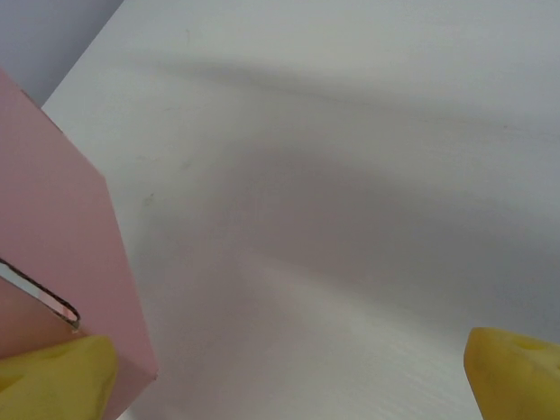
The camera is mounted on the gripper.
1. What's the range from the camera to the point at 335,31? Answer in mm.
That's 353 mm.
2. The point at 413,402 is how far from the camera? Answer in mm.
The depth is 200 mm.
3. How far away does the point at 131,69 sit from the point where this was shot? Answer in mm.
Maybe 488 mm.
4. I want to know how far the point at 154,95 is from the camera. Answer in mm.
Maybe 439 mm.
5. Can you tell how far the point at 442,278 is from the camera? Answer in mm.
Depth: 221 mm.
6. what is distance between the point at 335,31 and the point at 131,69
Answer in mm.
Best guess: 296 mm.
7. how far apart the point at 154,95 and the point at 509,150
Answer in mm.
That's roughly 386 mm.
